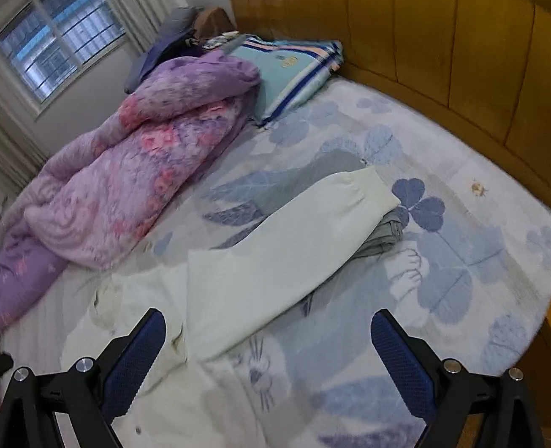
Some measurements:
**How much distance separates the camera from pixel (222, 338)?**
444mm.

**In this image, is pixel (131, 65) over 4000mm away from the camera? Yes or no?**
No.

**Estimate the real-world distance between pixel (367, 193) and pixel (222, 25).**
1969mm.

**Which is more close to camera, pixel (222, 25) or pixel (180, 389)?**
Pixel (180, 389).

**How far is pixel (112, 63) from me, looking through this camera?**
1997mm.

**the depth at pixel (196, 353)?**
438mm.

